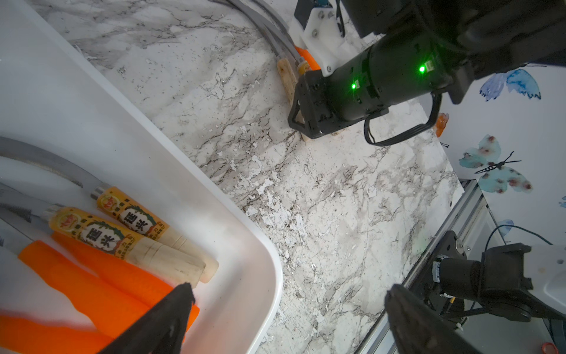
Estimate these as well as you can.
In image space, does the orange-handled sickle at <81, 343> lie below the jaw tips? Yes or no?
Yes

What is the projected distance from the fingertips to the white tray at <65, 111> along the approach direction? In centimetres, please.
14.7 cm

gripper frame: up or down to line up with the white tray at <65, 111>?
Up

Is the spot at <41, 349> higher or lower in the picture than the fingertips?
Lower

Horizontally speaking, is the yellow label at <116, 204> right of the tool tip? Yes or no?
No

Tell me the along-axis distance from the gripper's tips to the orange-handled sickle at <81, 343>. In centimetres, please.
2.7 cm

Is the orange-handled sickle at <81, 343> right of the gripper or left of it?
Left

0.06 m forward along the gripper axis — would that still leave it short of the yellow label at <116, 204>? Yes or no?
Yes

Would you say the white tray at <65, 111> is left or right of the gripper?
Left

